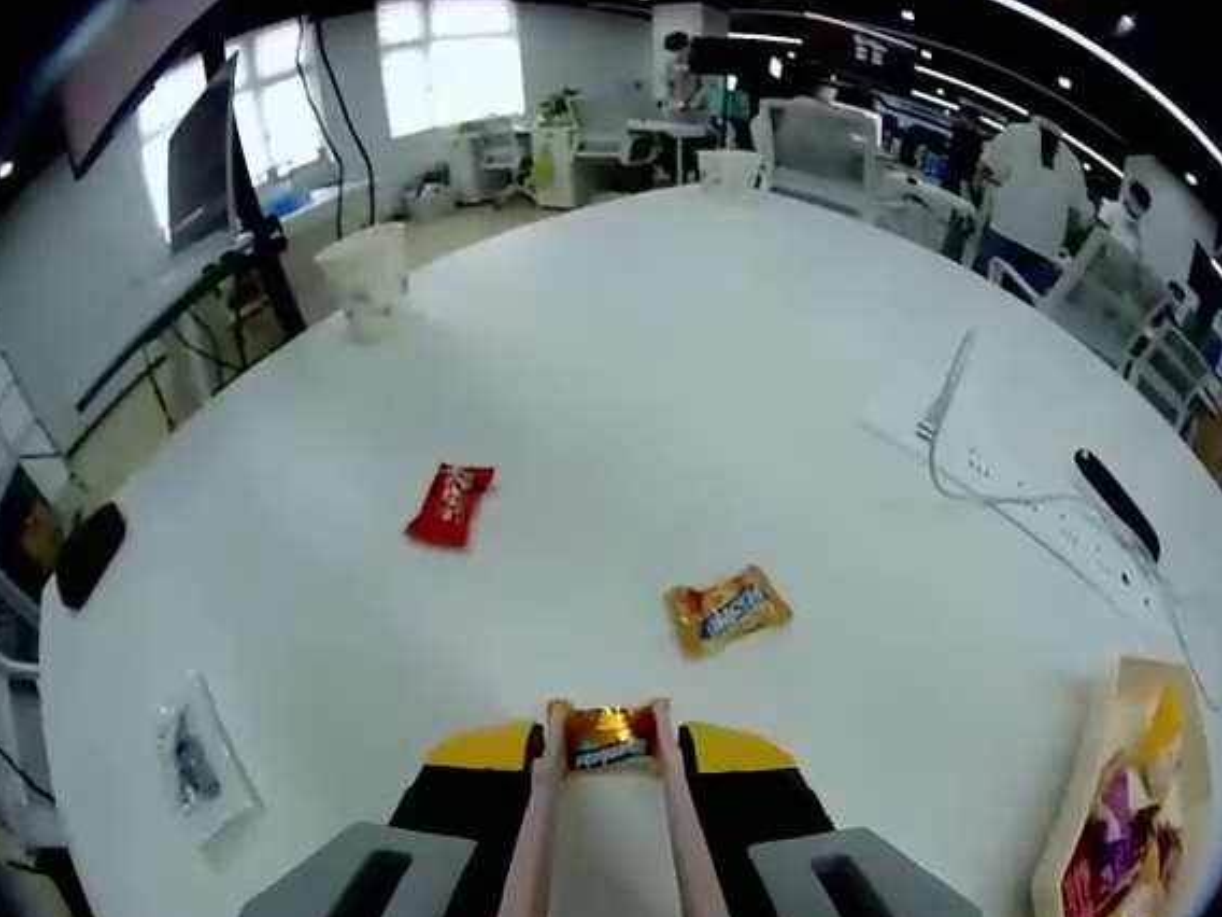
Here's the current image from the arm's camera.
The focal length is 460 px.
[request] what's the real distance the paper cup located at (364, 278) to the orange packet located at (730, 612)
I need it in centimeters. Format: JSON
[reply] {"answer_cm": 32.6}
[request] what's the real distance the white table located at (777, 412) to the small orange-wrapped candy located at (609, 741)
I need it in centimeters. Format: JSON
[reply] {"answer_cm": 19.6}
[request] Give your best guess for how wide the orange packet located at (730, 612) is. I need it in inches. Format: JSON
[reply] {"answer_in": 0.9}
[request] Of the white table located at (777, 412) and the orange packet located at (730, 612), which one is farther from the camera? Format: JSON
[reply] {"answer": "white table"}
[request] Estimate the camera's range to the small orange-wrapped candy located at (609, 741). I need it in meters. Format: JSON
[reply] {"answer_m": 0.123}
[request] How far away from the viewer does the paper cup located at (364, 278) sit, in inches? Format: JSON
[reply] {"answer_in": 10.6}
